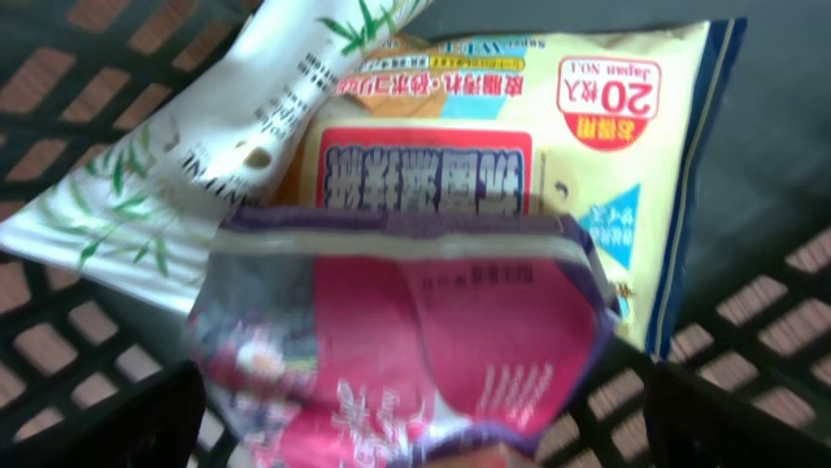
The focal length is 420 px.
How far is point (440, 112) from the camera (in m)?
0.16
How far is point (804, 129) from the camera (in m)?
0.19
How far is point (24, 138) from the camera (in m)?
0.14
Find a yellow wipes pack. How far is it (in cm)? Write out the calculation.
Position in the image: (533, 124)
Endpoints: (367, 107), (694, 185)
Apparent size = sqrt((694 - 367)^2 + (185 - 107)^2) = 336 px
Actual size ≈ 13.1 cm
Depth = focal length * actual size / apparent size = 420 * 13.1 / 336 = 16.4 cm
